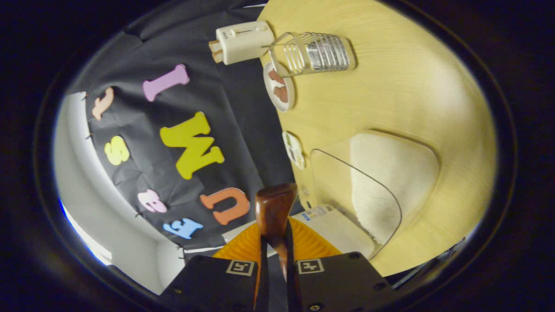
What depth would a depth sensor at the camera report for the wooden spoon at <274, 213>? Use a full sentence.

The estimated depth of the wooden spoon at <274, 213> from the camera is 9 centimeters.

Is pixel <318, 80> set back farther from the camera than pixel <318, 258>?

Yep

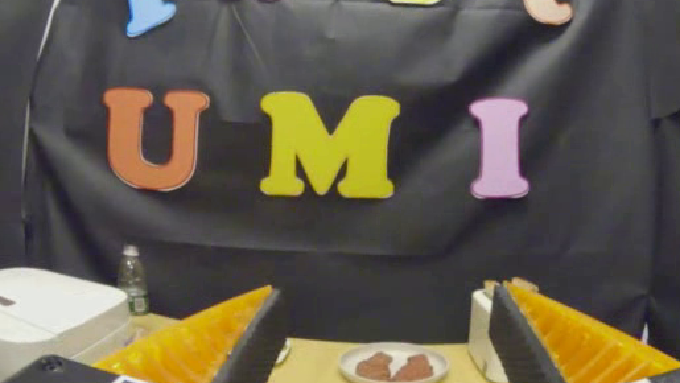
What depth would a depth sensor at the camera report for pixel <367, 54>? Use a full sentence.

The estimated depth of pixel <367, 54> from the camera is 108 centimeters.

Is pixel <201, 337> set back farther from the camera than pixel <256, 159>?

Nope

